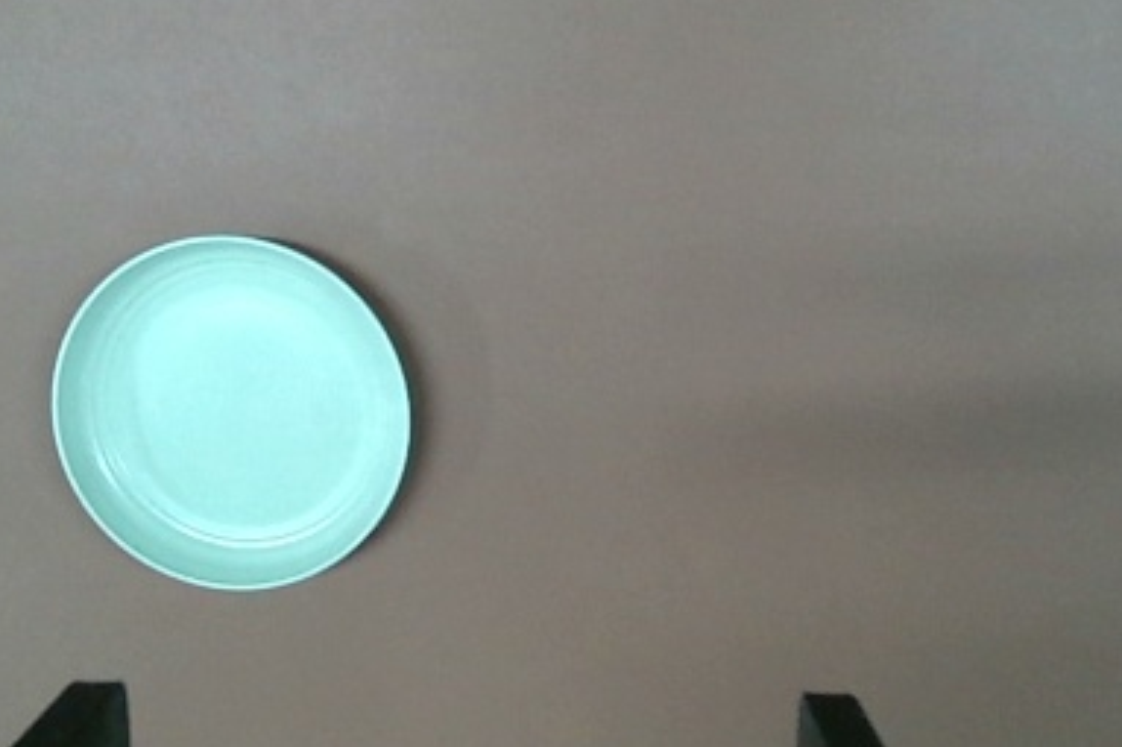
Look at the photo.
The physical width of the green plate comes out to 7.9 inches.
Seen from the camera, the green plate lies at a depth of 25.3 inches.
